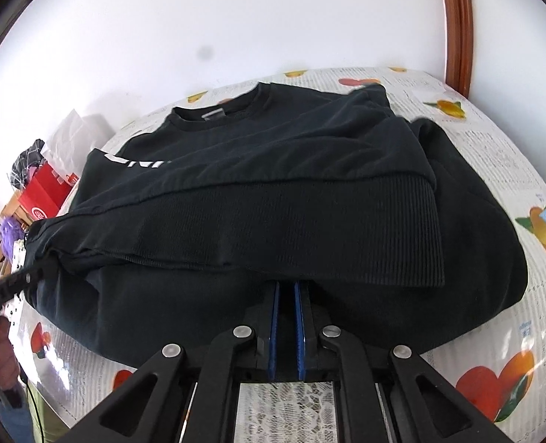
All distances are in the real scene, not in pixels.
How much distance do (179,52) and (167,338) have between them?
0.587 metres

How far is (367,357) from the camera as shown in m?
0.060

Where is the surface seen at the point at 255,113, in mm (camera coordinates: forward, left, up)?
(295, 26, 151)

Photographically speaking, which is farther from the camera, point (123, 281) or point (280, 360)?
point (123, 281)

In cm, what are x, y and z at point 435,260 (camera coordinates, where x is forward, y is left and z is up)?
(8.3, -7.3, -1.7)

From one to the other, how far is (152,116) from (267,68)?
314mm

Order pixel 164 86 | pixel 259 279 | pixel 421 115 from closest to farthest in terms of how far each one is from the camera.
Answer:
pixel 259 279
pixel 421 115
pixel 164 86

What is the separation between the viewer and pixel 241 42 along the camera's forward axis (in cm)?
40.2

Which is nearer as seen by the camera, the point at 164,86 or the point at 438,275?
the point at 438,275

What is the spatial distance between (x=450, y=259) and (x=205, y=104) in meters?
0.487

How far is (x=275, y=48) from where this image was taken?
41.3cm

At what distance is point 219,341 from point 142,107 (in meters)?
0.679

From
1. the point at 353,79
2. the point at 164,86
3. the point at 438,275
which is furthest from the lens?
the point at 164,86

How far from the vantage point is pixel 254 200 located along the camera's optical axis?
129mm

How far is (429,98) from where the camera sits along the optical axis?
0.912 ft

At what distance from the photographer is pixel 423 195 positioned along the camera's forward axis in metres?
0.096

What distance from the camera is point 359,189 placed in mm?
113

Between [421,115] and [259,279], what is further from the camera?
[421,115]

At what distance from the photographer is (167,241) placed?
132mm

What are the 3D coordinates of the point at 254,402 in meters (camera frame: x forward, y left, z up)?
(0.099, 0.012, -0.102)

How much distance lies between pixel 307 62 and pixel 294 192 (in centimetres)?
47.7

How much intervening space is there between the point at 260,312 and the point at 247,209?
60mm

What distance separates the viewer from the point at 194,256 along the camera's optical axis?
0.408ft
